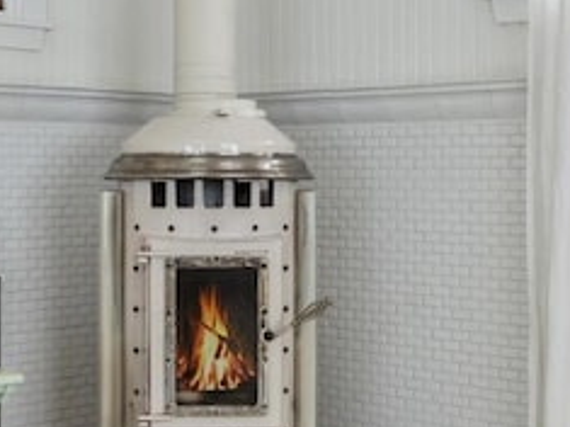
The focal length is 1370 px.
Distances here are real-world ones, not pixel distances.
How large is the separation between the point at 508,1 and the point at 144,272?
1.25 meters

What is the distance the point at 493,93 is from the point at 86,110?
1237mm

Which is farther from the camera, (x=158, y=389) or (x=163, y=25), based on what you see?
(x=163, y=25)

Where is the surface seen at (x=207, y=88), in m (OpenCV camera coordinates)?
(-0.22, -0.35, 3.79)

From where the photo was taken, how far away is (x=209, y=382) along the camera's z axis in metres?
3.50

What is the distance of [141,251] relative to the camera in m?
3.47

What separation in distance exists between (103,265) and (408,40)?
114 centimetres

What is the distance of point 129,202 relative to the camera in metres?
3.51

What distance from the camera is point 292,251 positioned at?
3.56 m

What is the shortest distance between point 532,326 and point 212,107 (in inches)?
39.7

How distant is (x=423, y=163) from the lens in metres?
4.00

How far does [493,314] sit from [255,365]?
74 centimetres

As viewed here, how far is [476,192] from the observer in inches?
153

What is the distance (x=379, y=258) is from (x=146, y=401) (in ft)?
3.20

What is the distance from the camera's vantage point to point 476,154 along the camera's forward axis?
3880 millimetres

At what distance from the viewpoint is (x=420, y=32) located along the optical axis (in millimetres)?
3985

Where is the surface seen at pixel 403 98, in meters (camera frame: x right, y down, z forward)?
(0.34, -0.33, 3.99)

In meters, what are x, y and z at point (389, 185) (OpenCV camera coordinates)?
(0.31, -0.08, 4.07)

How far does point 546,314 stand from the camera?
140 inches

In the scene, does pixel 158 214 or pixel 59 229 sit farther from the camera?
pixel 59 229
